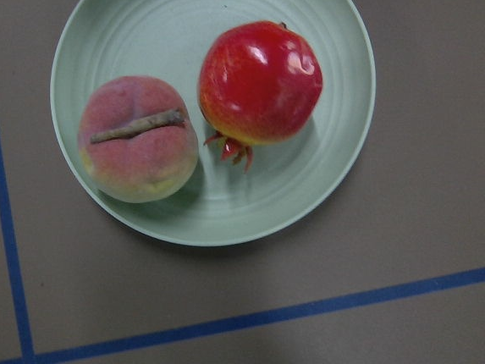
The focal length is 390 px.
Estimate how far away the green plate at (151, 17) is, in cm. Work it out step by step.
Actual size ≈ 22.3 cm
Edge pixels: (51, 102), (373, 102)
Size in the image = 373 - 51 = 322 px
Distance from the camera = focal length · actual size / size in the image = 390 · 22.3 / 322 = 27.0 cm
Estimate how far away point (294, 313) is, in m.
0.283
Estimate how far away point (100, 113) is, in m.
0.231
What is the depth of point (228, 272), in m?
0.287
